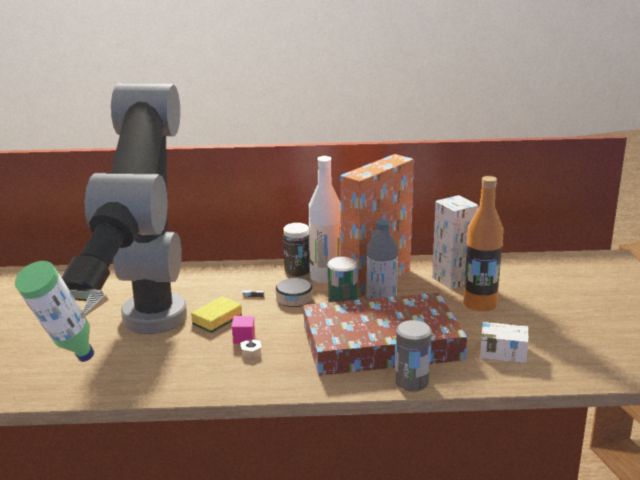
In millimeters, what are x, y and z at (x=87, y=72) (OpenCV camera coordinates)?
(-1364, -983, 4871)

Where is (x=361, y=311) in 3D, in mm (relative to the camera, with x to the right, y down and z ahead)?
(87, 151, 1749)

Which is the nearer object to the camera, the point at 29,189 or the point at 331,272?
the point at 331,272

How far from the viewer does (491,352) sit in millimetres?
1668

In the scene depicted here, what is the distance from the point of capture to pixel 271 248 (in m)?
2.257

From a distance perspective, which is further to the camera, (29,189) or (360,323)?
(29,189)

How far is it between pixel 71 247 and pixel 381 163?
0.897 m

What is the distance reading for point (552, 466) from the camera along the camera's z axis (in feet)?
8.530

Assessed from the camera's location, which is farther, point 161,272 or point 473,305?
point 473,305

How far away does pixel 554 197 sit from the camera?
2.224 meters

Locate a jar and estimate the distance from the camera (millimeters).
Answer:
(296, 249), 1988 millimeters

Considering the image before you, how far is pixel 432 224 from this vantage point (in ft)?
7.364

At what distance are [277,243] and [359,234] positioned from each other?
1.471 ft

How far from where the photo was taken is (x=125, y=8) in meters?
4.795

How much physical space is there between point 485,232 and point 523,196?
0.492 metres

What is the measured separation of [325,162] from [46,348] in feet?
2.382

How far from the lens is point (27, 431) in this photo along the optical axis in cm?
247.7

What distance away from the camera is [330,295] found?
1.824 m

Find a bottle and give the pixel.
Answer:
(382, 263)
